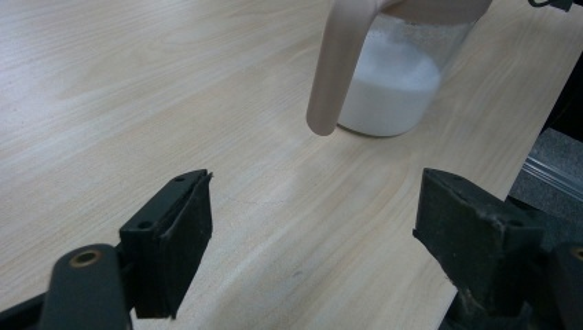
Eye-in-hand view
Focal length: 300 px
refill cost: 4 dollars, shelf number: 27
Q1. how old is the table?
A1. can't tell from the photo

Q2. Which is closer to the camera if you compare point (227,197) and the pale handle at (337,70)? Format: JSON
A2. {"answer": "pale handle at (337,70)"}

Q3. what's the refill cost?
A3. 4 dollars

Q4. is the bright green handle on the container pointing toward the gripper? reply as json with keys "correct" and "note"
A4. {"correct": false, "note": "the handle does point toward the gripper, but it's beige, not bright green"}

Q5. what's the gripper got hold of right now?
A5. nothing, the jaws are empty

